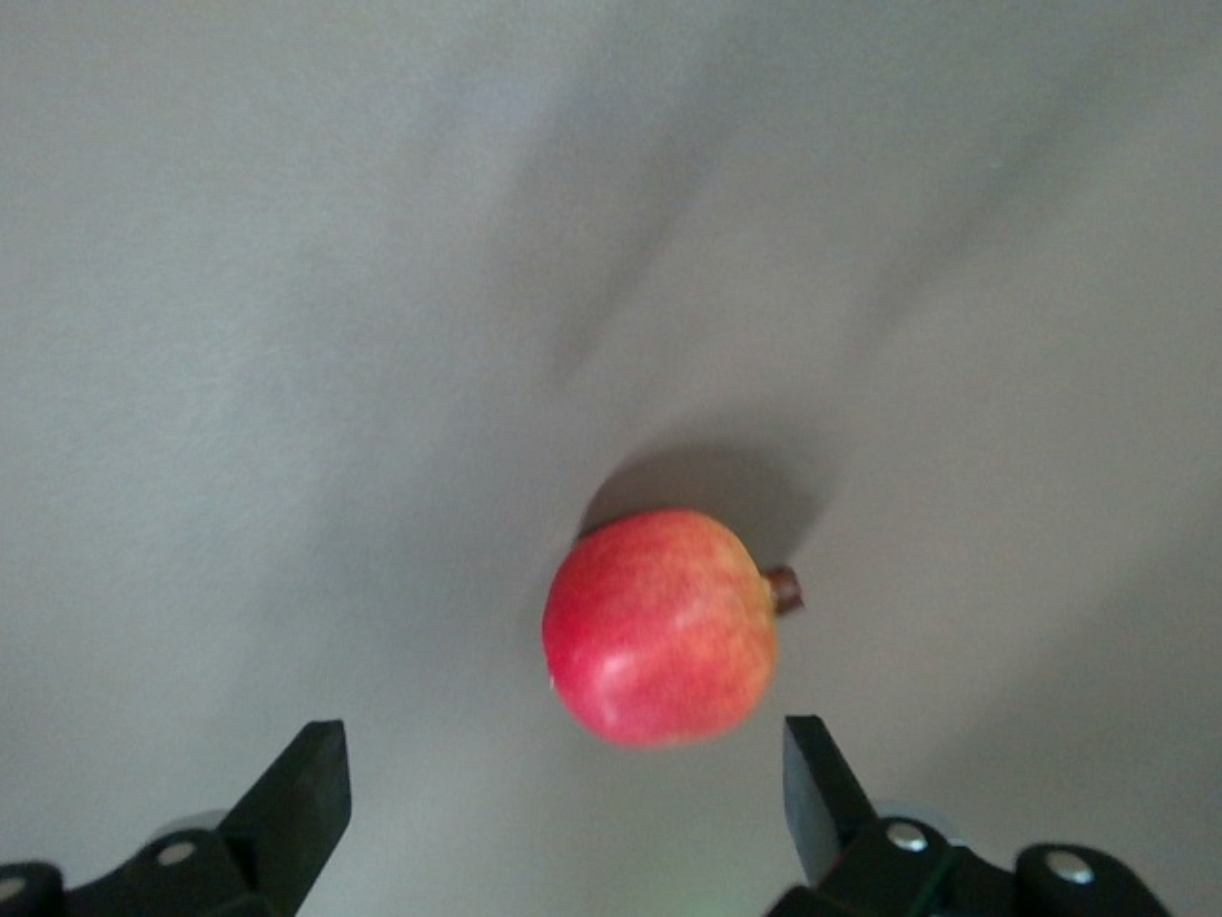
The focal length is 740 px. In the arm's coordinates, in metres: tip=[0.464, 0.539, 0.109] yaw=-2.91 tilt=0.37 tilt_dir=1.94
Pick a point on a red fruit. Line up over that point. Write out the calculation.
Red fruit: at (659, 616)
Spot straight below the gripper: (563, 489)
Offset right in the image ≈ 0.027 m
Offset up in the image ≈ -0.011 m
Image right, in the arm's axes = (cos(yaw), sin(yaw)) = (cos(-2.91), sin(-2.91)) = (-0.973, -0.230)
Image up, in the arm's axes = (-sin(yaw), cos(yaw)) = (0.230, -0.973)
Move = offset right · image right + offset up · image up = 0.027 · (-0.973, -0.230) + (-0.011) · (0.230, -0.973) = (-0.029, 0.004) m
Target = tip + move = (0.464, 0.539) + (-0.029, 0.004) = (0.435, 0.543) m
Distance to move = √((-0.029)² + 0.004²) = 0.029 m
Lined up before moving (within 0.02 m)? 0.029 ≥ 0.02, so no
